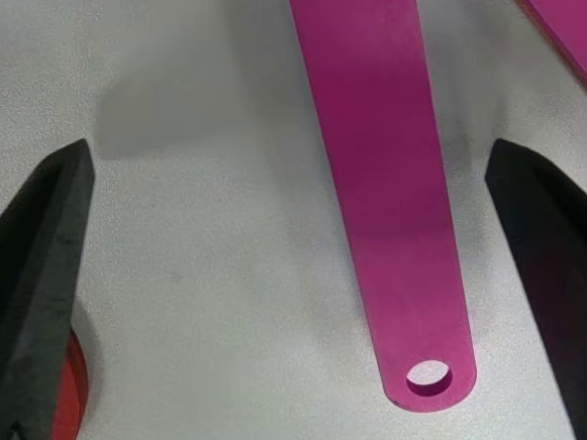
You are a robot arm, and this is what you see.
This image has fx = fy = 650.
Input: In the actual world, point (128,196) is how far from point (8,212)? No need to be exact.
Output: 39 mm
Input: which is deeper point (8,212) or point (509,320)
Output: Point (509,320)
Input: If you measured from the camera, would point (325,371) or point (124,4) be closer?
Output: Point (124,4)
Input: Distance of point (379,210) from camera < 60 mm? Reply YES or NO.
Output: NO
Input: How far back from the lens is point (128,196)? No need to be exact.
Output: 132 mm
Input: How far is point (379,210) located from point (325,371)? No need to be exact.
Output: 49 mm
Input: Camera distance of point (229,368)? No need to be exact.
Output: 153 mm
